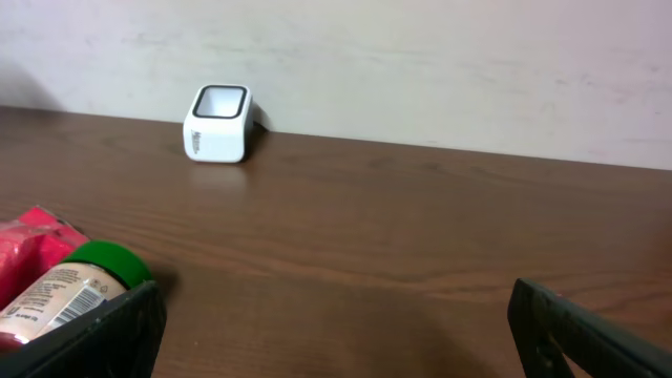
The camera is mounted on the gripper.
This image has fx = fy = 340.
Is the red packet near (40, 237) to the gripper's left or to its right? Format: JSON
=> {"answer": "left"}
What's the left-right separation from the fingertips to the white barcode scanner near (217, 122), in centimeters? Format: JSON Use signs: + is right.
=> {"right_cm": -16.6}
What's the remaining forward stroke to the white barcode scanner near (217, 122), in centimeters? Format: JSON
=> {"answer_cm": 40.4}
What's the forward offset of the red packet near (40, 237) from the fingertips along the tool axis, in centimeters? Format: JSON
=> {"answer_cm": 16.9}
